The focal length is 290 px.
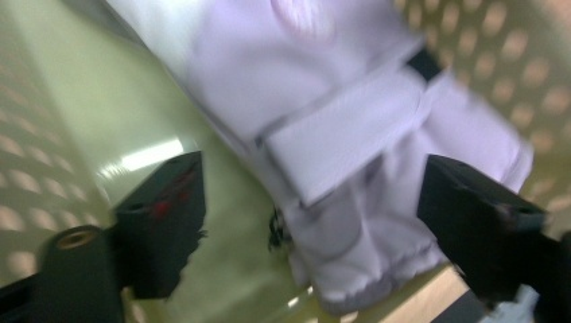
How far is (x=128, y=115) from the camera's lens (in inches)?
6.79

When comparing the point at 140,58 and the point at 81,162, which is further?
the point at 140,58

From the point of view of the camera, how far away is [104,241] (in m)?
0.06

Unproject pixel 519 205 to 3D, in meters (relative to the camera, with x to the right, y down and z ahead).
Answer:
(0.055, 0.010, 0.068)

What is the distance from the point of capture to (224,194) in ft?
0.57

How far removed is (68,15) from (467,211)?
23.8 cm

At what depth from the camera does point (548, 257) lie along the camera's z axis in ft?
0.21

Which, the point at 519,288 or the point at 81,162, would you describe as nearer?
the point at 519,288

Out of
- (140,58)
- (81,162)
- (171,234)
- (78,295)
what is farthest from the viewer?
(140,58)

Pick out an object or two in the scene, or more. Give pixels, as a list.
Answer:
- glove [337, 135]

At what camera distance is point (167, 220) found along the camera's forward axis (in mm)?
67

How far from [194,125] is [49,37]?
0.10 metres

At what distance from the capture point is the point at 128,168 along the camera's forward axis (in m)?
0.16

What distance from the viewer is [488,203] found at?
0.234ft

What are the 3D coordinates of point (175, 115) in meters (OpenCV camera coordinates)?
(-0.066, -0.028, 0.178)

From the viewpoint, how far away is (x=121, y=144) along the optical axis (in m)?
0.17

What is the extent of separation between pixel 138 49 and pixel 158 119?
0.05 metres
